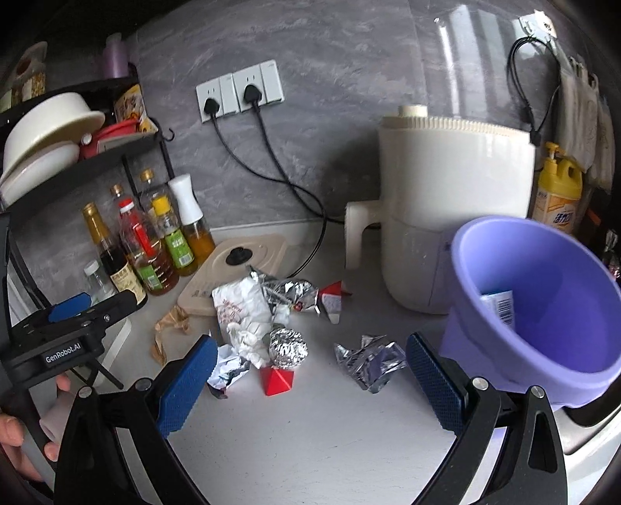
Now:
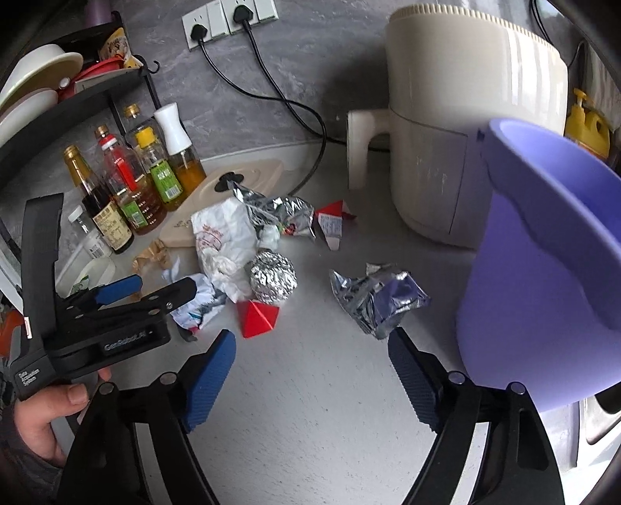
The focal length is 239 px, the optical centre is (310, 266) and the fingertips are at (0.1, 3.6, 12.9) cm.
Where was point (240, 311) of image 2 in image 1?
[262, 375]
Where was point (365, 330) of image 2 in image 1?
[363, 387]
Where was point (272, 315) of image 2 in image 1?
[289, 378]
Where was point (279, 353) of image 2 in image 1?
[295, 407]
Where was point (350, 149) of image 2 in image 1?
[347, 237]
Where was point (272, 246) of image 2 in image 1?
[284, 321]
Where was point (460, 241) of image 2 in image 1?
[437, 310]
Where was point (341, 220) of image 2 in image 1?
[340, 298]
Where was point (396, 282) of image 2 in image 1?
[385, 350]
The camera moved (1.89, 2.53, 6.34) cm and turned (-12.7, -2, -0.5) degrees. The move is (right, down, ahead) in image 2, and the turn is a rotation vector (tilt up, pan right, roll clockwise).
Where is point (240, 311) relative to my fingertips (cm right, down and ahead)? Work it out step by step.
Same point in image 1: (262, 375)
Lens distortion: small
Corrected for the turn = (262, 375) rotated by (12.7, 2, 0.5) degrees = (273, 315)
Shift in x = 273 - 240 = 33 px
Pixels from centre = 273 - 310 = -37 px
Depth = (focal length * move right - pixels from centre * move ahead) / shift = (239 * 1.89 - (-37) * 6.34) / 33 = (451.71 - (-234.58)) / 33 = 686.29 / 33 = 20.8 cm
Right of the camera ≈ -6.4 cm
Down from the camera ≈ 4.1 cm
Offset = (right, down, depth) - fingertips = (-6.4, 4.1, 20.8) - (0.1, 3.6, 12.9) = (-6.5, 0.5, 7.9) cm
Between the fingers? no
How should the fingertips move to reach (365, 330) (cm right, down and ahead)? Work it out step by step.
Same point in image 1: (363, 387)
Lens distortion: too large to triangulate
Estimated depth ≈ 16.5 cm
Right of the camera ≈ 4.0 cm
Down from the camera ≈ 4.6 cm
Offset = (right, down, depth) - fingertips = (4.0, 4.6, 16.5) - (0.1, 3.6, 12.9) = (3.9, 1.0, 3.6) cm
Between the fingers? no
